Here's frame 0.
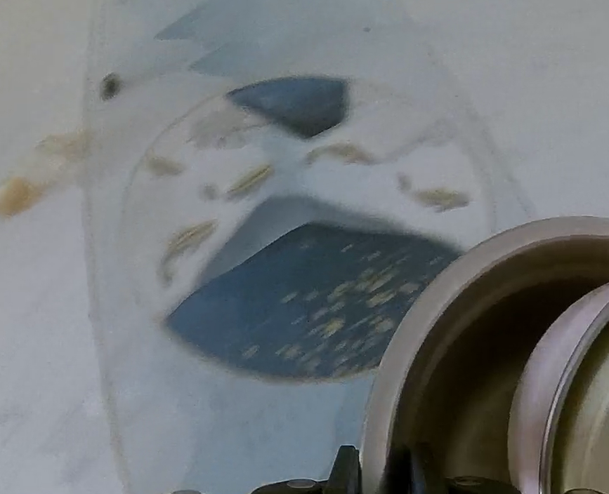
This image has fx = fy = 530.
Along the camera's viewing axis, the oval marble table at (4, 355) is 0.293 m out.
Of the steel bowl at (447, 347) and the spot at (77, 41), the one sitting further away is the spot at (77, 41).
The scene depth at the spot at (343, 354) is 0.290 m.
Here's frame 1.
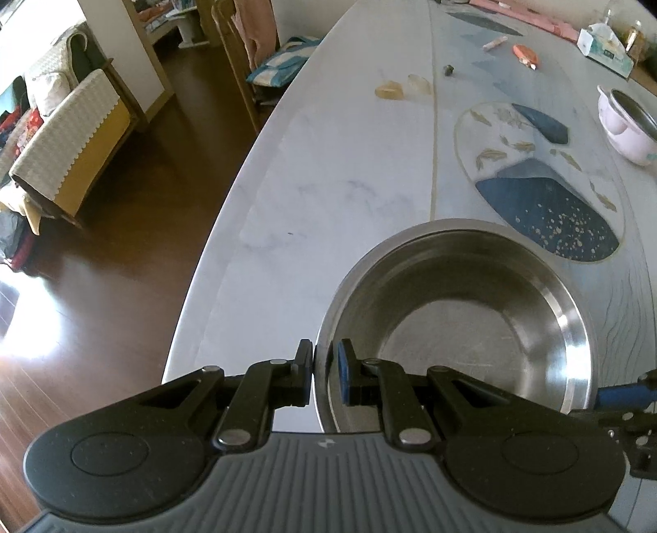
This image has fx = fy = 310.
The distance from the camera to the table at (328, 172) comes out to 0.287 m.
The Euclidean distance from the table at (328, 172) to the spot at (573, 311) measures 0.242 m.
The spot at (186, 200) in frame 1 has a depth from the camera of 1.286 m.
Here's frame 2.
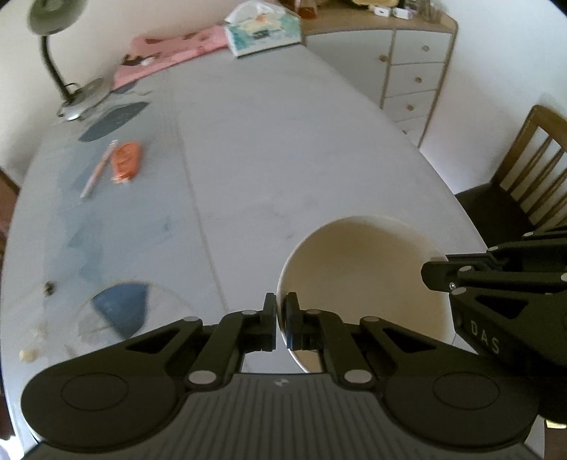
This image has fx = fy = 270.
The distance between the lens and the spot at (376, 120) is 0.361 m.
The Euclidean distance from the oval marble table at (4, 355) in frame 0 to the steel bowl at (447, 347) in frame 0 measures 0.281 m.
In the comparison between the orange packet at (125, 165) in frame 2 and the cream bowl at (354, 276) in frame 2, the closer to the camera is the cream bowl.
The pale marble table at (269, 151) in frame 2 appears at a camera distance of 0.348 m.
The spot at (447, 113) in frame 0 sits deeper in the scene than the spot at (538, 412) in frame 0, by 0.281 m.
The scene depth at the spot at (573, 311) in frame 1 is 0.151 m.
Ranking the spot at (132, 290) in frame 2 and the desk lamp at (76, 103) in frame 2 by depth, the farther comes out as the desk lamp at (76, 103) in frame 2.
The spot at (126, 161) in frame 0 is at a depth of 0.369 m.
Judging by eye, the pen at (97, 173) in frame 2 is 0.370 m from the camera.
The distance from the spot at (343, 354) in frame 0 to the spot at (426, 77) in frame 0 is 0.249 m.
